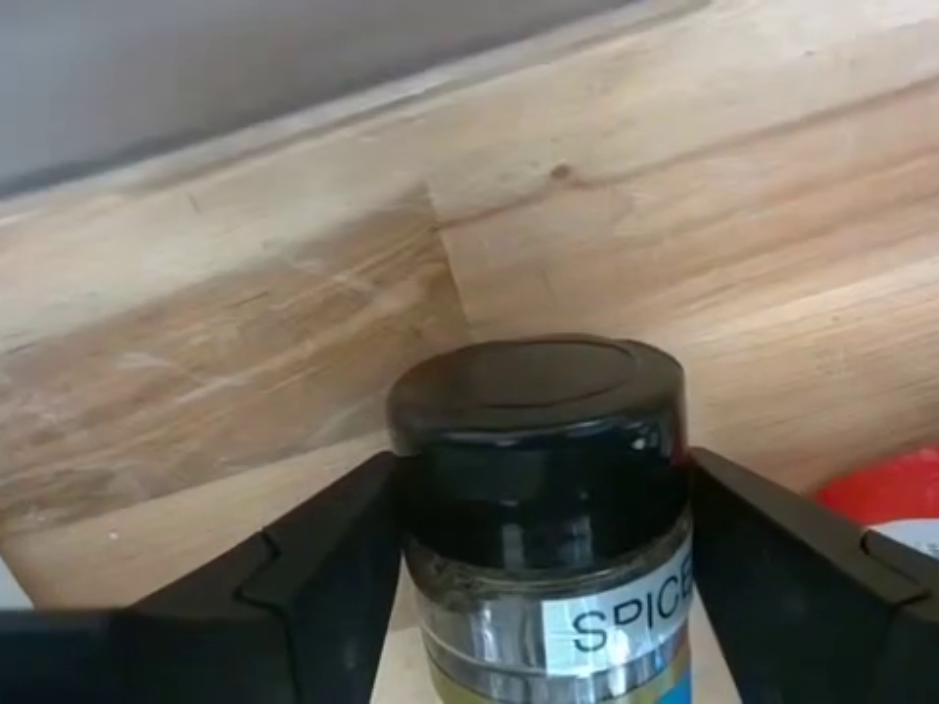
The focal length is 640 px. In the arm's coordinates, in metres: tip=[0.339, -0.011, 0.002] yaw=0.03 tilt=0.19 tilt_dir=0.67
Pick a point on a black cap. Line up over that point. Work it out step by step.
Black cap: pixel (536, 421)
Spot straight below the gripper: (549, 468)
Error right in the picture ≈ -0.008 m
Error up in the picture ≈ 0.016 m
Picture right, in the arm's axes = (cos(yaw), sin(yaw)) = (cos(0.03), sin(0.03)) = (1.000, 0.030)
Picture up, in the arm's axes = (-sin(yaw), cos(yaw)) = (-0.030, 1.000)
Move = error right * picture right + error up * picture up = -0.008 * (1.000, 0.030) + 0.016 * (-0.030, 1.000) = (-0.008, 0.016) m
New position = tip + move = (0.339, -0.011) + (-0.008, 0.016) = (0.331, 0.005) m
Length of the move = sqrt((-0.008)^2 + 0.016^2) = 0.018 m
Lined up to begin with (within 0.02 m)? 0.018 < 0.02, so yes
